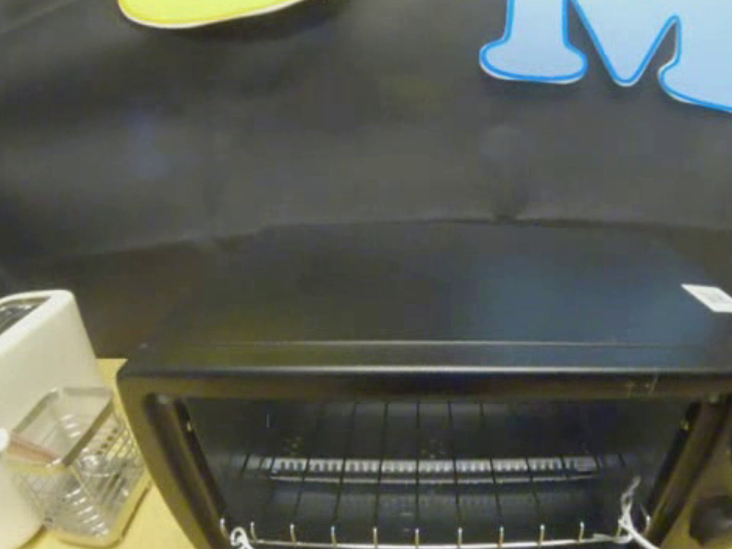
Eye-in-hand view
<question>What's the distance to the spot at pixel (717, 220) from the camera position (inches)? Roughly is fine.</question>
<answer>Close to 19 inches.</answer>
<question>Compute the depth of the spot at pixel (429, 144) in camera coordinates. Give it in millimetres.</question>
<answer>The camera is 487 millimetres from the spot at pixel (429, 144).</answer>
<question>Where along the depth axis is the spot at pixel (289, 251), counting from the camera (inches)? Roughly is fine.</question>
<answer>Roughly 14 inches.</answer>
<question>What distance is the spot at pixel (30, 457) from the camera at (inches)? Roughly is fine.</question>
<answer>About 10 inches.</answer>
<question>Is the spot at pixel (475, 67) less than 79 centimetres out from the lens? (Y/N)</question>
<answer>Y</answer>
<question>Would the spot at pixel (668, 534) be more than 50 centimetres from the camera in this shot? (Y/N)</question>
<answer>N</answer>
